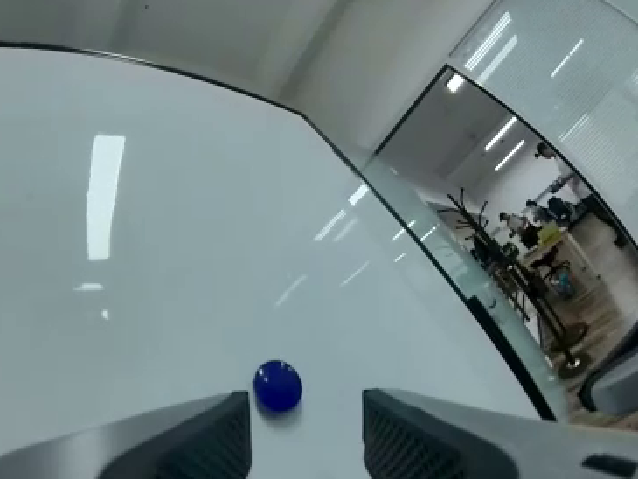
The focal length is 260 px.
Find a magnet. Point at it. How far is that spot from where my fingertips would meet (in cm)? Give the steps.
Where the fingertips would meet: pixel (324, 387), depth ≈ 11.0 cm
Magnet: pixel (277, 385), depth ≈ 13.7 cm
Ahead = object depth − fingertip depth = 13.7 − 11.0 = 2.7 cm
Right of the fingertips ≈ -2.4 cm
Down from the fingertips ≈ 1.2 cm
Straight-line distance = √(ahead² + right² + down²) = √(2.7² + (-2.4)² + 1.2²) = 3.8 cm
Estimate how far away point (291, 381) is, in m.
0.14
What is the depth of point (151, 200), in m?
0.18
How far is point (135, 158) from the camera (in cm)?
20.0
